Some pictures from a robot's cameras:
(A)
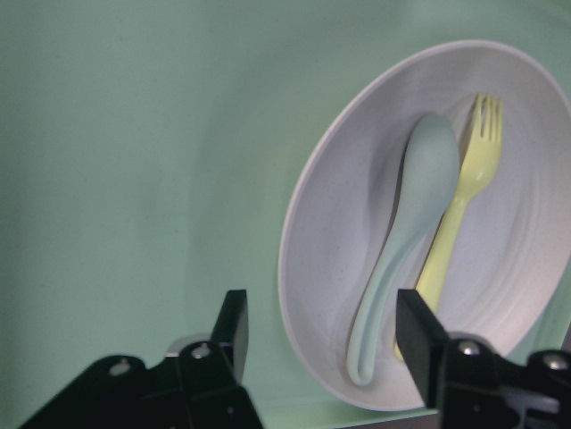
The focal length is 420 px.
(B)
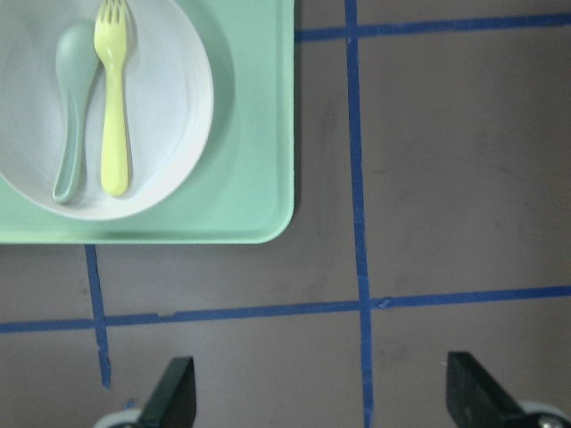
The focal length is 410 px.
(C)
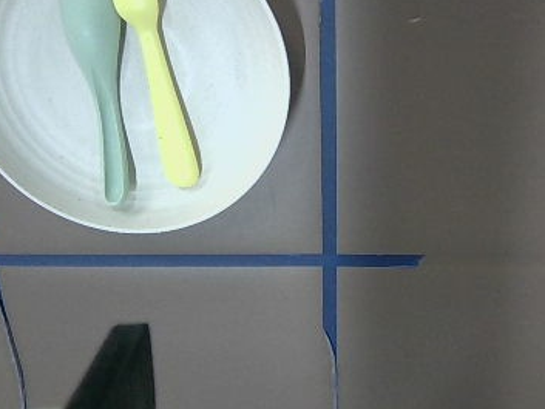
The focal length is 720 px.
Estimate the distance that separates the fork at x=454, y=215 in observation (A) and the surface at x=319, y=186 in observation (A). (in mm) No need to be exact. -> 88mm
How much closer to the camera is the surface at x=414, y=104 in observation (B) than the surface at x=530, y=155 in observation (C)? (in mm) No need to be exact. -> 86mm
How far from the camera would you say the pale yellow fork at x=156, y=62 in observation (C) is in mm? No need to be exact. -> 429mm
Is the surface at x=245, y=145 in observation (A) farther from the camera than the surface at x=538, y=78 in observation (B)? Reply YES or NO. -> NO
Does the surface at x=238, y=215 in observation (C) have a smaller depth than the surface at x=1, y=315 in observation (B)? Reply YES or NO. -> NO
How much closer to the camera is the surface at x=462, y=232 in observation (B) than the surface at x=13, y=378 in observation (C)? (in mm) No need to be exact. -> 198mm
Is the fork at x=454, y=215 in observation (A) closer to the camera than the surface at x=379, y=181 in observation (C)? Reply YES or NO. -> YES
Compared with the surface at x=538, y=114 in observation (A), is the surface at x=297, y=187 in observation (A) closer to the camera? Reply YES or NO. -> YES
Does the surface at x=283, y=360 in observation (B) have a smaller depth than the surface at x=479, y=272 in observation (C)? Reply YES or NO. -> YES
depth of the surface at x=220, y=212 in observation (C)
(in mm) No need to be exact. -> 487mm
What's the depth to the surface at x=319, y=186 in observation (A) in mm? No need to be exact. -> 191mm
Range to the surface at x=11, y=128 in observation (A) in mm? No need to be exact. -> 149mm
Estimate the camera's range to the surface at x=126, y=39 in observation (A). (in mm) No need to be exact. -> 155mm
